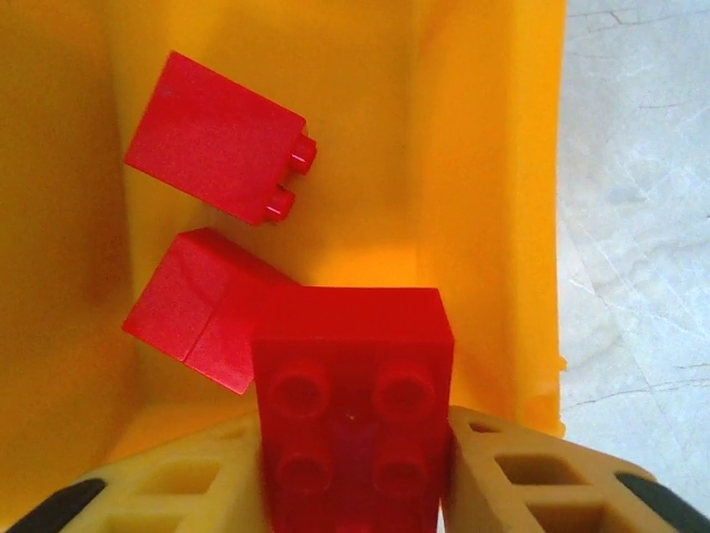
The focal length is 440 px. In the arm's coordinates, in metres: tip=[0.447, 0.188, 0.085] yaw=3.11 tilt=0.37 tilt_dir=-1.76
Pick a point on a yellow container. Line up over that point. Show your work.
Yellow container: at (488, 167)
Spot straight below the gripper: (356, 432)
Offset right in the picture ≈ 0.029 m
Offset up in the picture ≈ 0.057 m
Picture right, in the arm's axes = (cos(yaw), sin(yaw)) = (cos(3.11), sin(3.11)) = (-1.000, 0.032)
Picture up, in the arm's axes = (-sin(yaw), cos(yaw)) = (-0.032, -1.000)
Move = offset right × picture right + offset up × picture up = 0.029 × (-1.000, 0.032) + 0.057 × (-0.032, -1.000) = (-0.031, -0.056) m
Goal = tip + move = (0.447, 0.188) + (-0.031, -0.056) = (0.416, 0.132) m
Distance to move = √((-0.031)² + (-0.056)²) = 0.064 m
Lined up already (within 0.02 m)? 0.064 ≥ 0.02, so no
